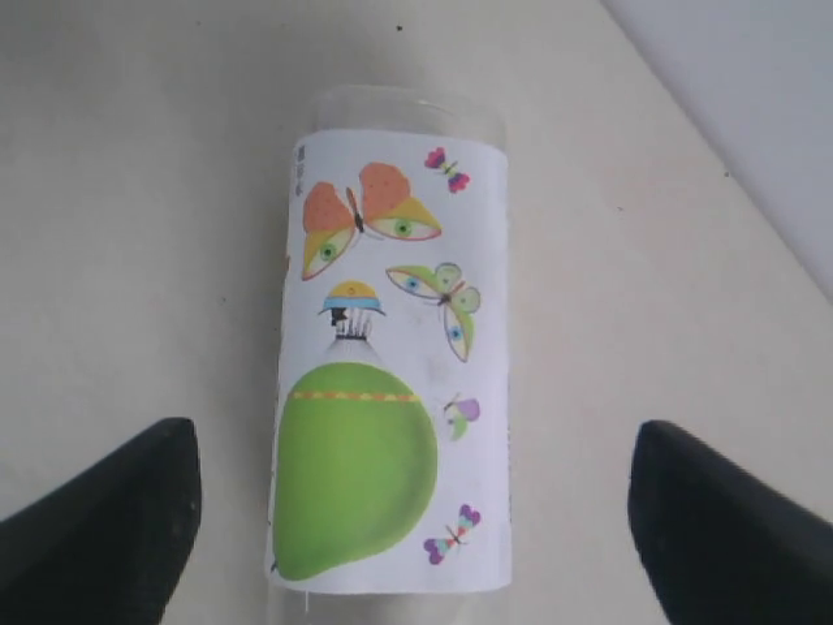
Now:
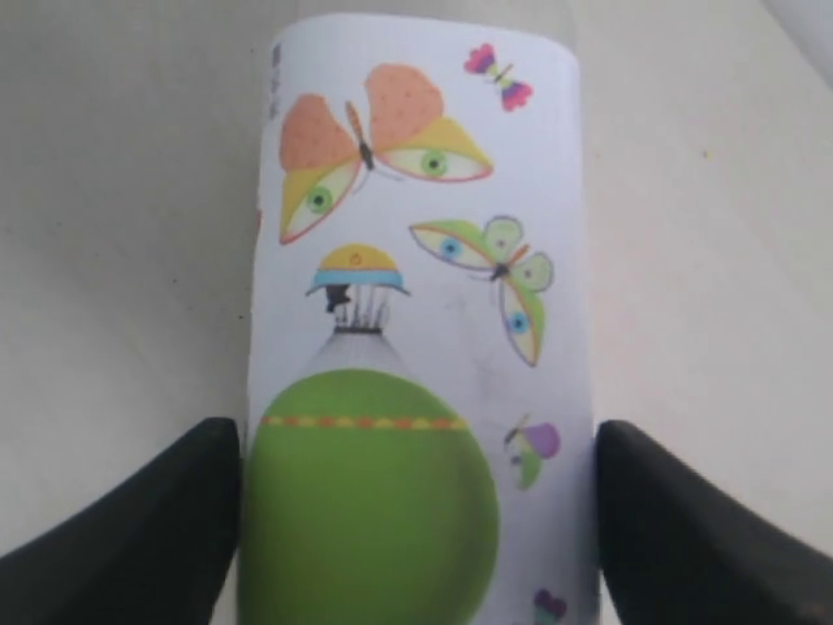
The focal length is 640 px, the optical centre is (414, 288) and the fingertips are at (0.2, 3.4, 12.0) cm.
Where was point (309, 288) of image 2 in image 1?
[320, 309]
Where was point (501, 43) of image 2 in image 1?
[450, 147]
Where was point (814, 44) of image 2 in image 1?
[705, 122]
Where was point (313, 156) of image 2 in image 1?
[324, 223]
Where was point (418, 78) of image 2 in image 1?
[394, 172]
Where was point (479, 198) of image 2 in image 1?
[432, 251]
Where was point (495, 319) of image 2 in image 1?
[440, 331]
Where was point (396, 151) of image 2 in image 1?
[378, 220]
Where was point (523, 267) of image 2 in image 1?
[460, 296]
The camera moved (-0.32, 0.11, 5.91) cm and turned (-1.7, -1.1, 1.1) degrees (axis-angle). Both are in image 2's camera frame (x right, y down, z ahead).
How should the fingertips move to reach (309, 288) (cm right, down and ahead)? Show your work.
Match in image 1: (320, 309)
Lens distortion: small
With the camera's turn undone = (320, 309) rotated by (1.7, 1.1, -1.1) degrees = (333, 292)
Shift in x = 333 - 309 = 24 px
Pixels from centre = 333 - 414 = -81 px
Depth = (focal length * move right - pixels from centre * move ahead) / shift = (640 * (-0.32) - (-81) * 5.91) / 24 = (-204.8 - (-478.71)) / 24 = 273.91 / 24 = 11.4 cm
Right of the camera = (x - centre x) * depth / focal length = (309 - 414) * 11.4 / 640 = -1.9 cm
Down from the camera = (y - centre y) * depth / focal length = (288 - 288) * 11.4 / 640 = 0.0 cm
Offset = (right, down, depth) - fingertips = (-1.9, 0.0, 11.4) - (0.2, 3.4, 12.0) = (-2.1, -3.4, -0.6) cm
Between the fingers? no
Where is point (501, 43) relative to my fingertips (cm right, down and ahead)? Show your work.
Match in image 1: (450, 147)
Lens distortion: small
With the camera's turn undone = (450, 147) rotated by (1.7, 1.1, -1.1) degrees = (460, 126)
Shift in y = 126 - 43 = 83 px
Pixels from centre = 126 - 288 = -162 px
Depth = (focal length * move down - pixels from centre * move ahead) / shift = (640 * 0.11 - (-162) * 5.91) / 83 = (70.4 - (-957.42)) / 83 = 1027.82 / 83 = 12.4 cm
Right of the camera = (x - centre x) * depth / focal length = (501 - 414) * 12.4 / 640 = 1.7 cm
Down from the camera = (y - centre y) * depth / focal length = (43 - 288) * 12.4 / 640 = -4.7 cm
Offset = (right, down, depth) - fingertips = (1.7, -4.7, 12.4) - (0.2, 3.4, 12.0) = (1.5, -8.1, 0.4) cm
Between the fingers? no
